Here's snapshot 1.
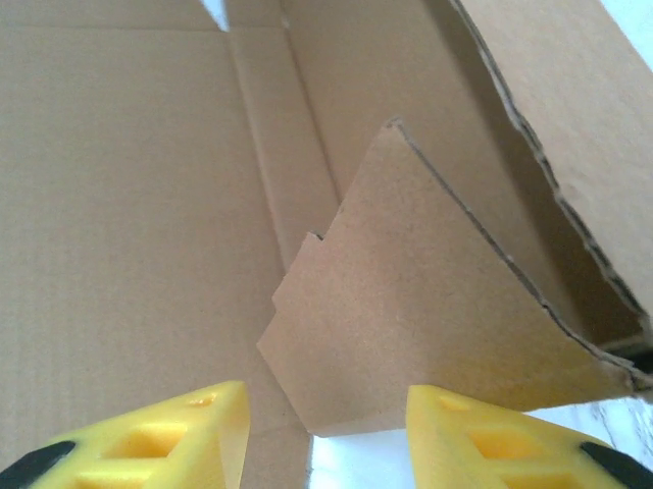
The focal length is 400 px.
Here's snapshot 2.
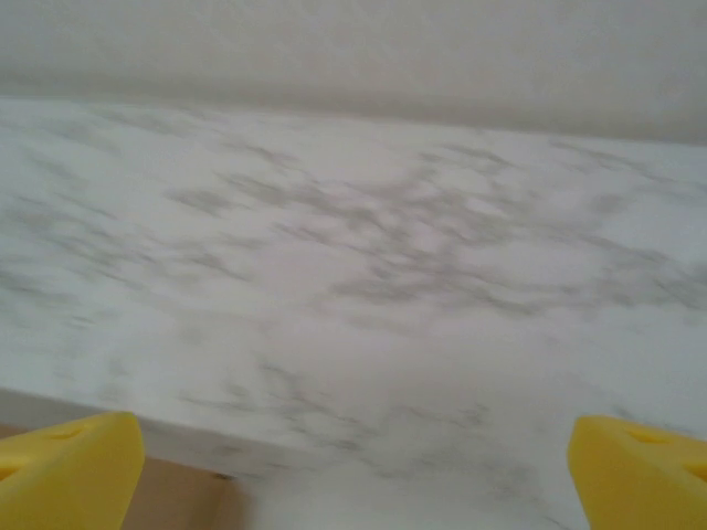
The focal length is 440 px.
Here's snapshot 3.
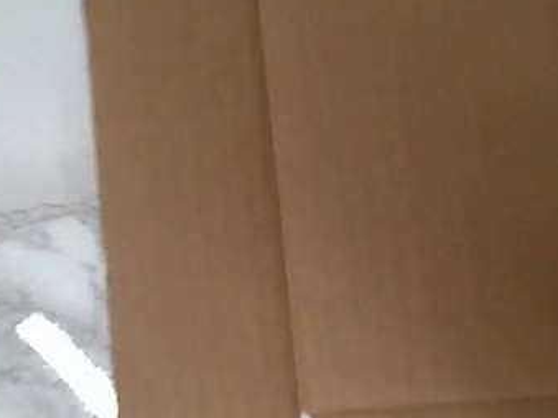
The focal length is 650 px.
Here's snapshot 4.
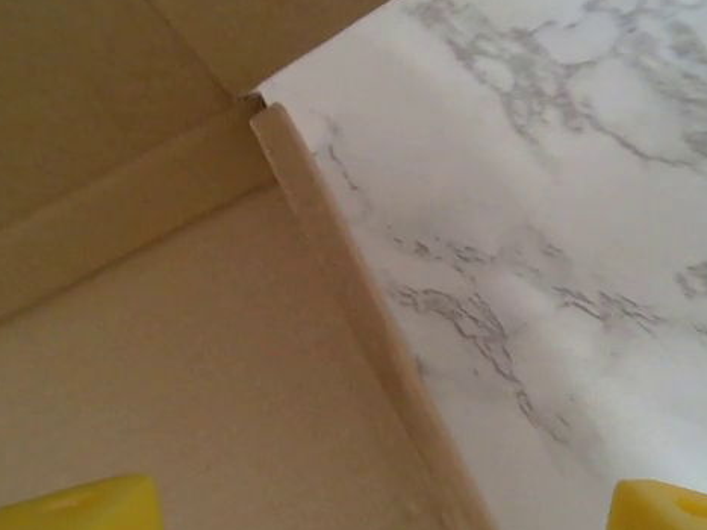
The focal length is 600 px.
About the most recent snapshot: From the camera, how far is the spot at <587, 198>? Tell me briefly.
6.9 inches from the camera.

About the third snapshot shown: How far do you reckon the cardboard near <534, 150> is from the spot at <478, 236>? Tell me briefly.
Roughly 1.1 inches in a straight line.

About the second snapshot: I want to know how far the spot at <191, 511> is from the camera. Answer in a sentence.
It's 9.2 inches away.

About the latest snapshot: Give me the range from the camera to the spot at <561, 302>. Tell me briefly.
Somewhere near 6.9 inches.

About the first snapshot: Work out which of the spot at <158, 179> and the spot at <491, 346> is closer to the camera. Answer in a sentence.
The spot at <491, 346> is closer.

